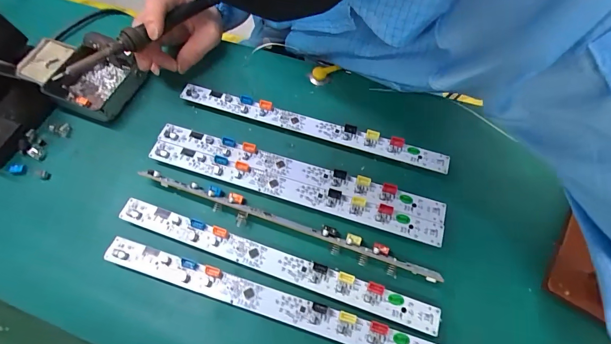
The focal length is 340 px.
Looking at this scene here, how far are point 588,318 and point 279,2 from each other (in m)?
0.466

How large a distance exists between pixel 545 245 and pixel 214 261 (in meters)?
0.292

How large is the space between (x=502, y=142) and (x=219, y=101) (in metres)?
0.296

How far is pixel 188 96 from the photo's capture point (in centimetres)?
36.9

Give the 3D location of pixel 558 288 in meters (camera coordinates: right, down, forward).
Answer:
(0.207, 0.095, 0.276)

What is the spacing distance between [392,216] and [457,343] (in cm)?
12.4

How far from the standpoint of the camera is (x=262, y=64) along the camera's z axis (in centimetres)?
40.2

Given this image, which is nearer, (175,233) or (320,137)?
(175,233)

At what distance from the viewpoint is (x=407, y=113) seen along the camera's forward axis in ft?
1.177

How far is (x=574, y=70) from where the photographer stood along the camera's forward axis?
0.548 feet

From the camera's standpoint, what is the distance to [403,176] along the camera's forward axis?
1.127 feet

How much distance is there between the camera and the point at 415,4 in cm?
20.2

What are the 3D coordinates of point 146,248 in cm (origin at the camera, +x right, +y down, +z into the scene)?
(-14.0, 6.7, 29.8)

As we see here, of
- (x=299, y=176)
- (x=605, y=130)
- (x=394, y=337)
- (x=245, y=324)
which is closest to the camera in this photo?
(x=605, y=130)

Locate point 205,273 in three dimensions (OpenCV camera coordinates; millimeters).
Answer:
(-85, 86, 287)

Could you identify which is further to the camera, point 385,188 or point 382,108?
point 382,108

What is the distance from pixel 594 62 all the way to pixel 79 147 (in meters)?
0.432

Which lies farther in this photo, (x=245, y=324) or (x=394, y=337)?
(x=245, y=324)

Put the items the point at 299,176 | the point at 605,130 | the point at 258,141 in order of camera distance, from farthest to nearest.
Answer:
1. the point at 258,141
2. the point at 299,176
3. the point at 605,130

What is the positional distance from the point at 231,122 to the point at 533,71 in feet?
0.913

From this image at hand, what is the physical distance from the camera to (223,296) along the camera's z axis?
279 mm

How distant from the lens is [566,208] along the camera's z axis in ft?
0.990

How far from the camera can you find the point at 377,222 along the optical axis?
0.305 meters
